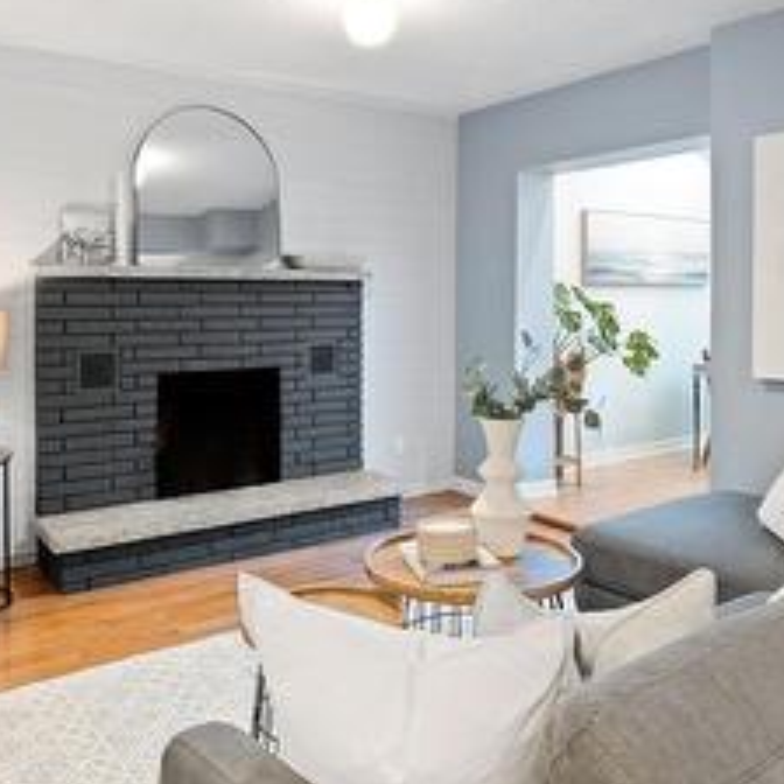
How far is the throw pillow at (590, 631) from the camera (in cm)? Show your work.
Endpoints: (472, 622), (713, 619)
Actual size ≈ 32.2 cm
Size in the image = √((713 - 472)² + (622 - 619)²) = 241 px
Focal length ≈ 840 px
Depth = focal length × actual size / size in the image = 840 × 32.2 / 241 = 112.2 cm
